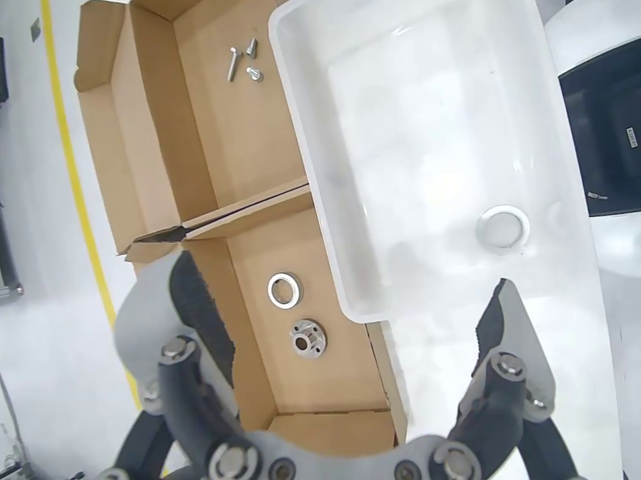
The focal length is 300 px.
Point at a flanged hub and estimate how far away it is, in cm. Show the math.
Position in the image: (307, 334)
Opposite edges: (304, 319), (314, 358)
Apparent size = sqrt((314 - 304)**2 + (358 - 319)**2) = 40 px
Real size ~ 5.6 cm
Depth = focal length * real size / apparent size = 300 * 5.6 / 40 = 42.0 cm
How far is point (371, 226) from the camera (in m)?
0.354
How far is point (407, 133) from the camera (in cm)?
32.4
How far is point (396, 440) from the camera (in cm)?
33.4
